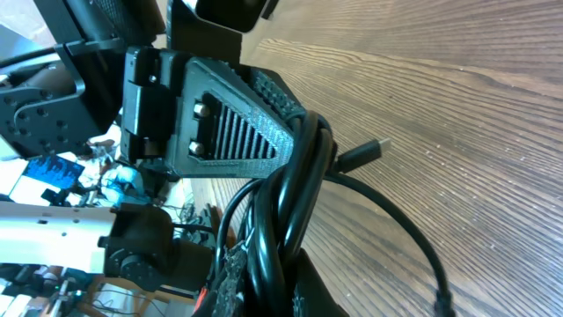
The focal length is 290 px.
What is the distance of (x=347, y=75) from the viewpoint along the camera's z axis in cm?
43.4

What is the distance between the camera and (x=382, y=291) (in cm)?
24.2

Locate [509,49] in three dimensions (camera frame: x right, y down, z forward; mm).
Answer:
(212, -98, 259)

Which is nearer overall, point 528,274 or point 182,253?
point 528,274

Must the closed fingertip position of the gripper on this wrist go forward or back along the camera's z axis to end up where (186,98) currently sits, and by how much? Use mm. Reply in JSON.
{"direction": "forward", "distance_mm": 51}

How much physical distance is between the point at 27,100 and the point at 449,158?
33.4 cm

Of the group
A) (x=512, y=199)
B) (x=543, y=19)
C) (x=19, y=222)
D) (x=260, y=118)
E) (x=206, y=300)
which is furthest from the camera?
(x=19, y=222)

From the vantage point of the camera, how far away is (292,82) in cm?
56.3

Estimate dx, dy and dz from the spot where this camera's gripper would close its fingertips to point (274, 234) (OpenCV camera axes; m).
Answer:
(-0.001, -0.013, -0.016)

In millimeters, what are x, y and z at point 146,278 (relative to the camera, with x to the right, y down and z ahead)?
(-159, 146, 340)

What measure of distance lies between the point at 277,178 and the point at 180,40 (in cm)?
11.4

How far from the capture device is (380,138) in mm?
324

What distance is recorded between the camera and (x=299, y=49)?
2.013 feet

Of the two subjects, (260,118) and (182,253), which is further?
(182,253)

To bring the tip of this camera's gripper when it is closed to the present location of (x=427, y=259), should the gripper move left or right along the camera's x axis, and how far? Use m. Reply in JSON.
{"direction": "right", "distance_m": 0.119}

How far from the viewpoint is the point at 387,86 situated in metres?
0.356

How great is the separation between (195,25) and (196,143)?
0.070 meters

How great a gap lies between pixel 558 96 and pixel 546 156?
51mm

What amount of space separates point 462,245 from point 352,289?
0.336ft

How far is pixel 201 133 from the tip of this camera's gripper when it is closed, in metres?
0.080

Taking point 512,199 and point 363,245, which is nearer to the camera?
point 512,199

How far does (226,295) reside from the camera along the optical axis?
2.42 inches

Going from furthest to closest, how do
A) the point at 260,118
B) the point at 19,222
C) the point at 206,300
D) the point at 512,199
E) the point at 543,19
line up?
the point at 19,222, the point at 543,19, the point at 512,199, the point at 260,118, the point at 206,300

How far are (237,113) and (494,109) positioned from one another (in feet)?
0.767

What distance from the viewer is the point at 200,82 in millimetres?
140

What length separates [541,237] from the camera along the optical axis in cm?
18.3

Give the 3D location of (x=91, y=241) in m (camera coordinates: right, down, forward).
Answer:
(-0.208, 0.094, 0.314)
